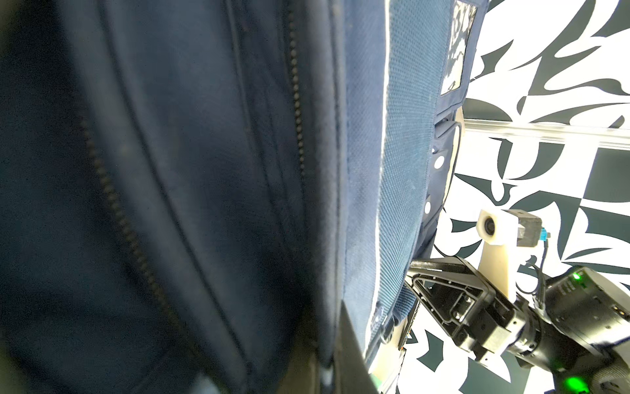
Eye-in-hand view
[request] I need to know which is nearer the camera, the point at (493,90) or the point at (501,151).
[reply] The point at (493,90).
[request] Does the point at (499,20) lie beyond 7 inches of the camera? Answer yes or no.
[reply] Yes.
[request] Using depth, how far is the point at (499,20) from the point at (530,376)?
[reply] Roughly 31.1 inches.
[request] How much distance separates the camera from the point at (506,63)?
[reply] Roughly 18.3 inches.
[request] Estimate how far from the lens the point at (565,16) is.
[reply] Roughly 13.5 inches.
